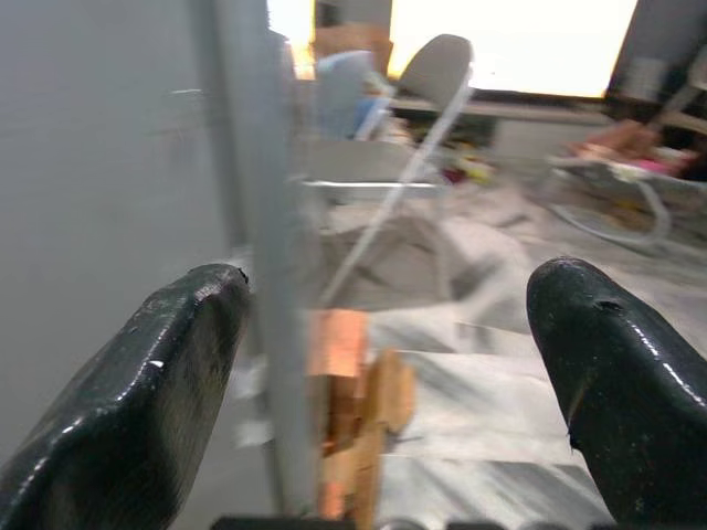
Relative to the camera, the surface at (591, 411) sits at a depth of 2.9 in.
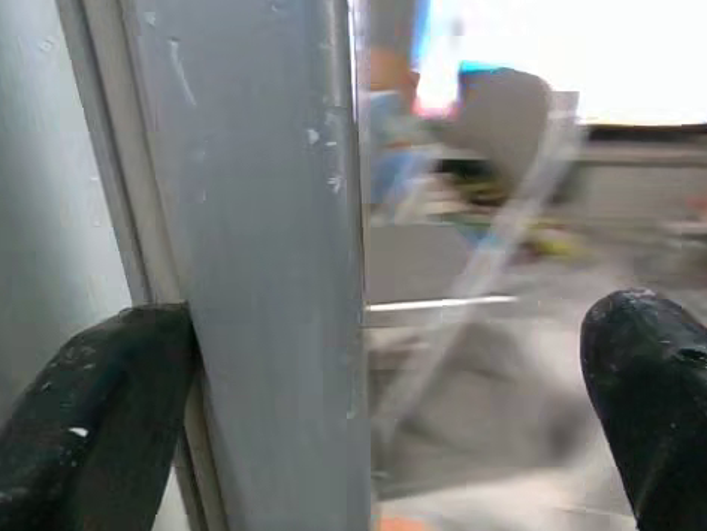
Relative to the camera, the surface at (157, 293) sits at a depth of 3.9 in.
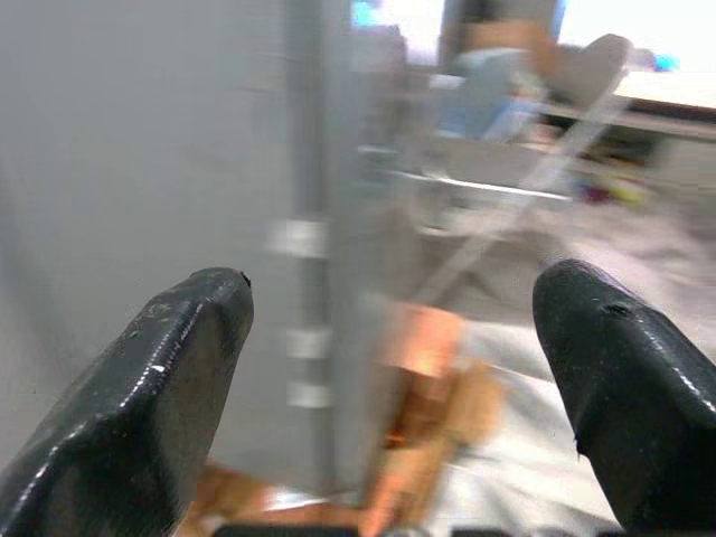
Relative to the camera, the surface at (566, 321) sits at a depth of 3.4 in.
